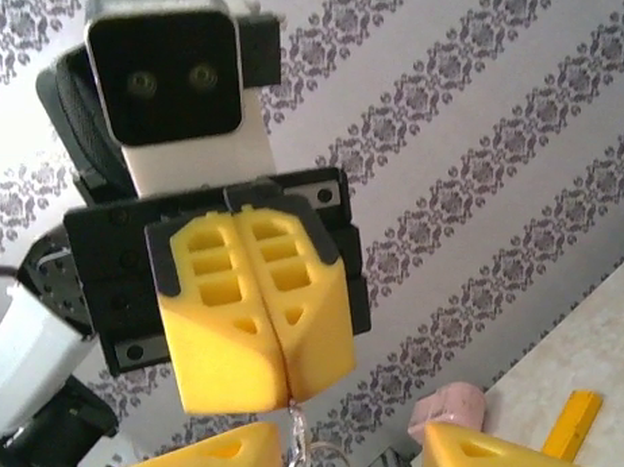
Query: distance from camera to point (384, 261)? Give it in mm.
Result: 728
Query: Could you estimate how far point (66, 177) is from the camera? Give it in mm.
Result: 711
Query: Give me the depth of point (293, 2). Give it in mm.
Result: 686
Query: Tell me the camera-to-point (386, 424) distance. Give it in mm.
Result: 756
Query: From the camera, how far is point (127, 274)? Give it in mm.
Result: 185
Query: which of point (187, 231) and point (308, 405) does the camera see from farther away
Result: point (308, 405)
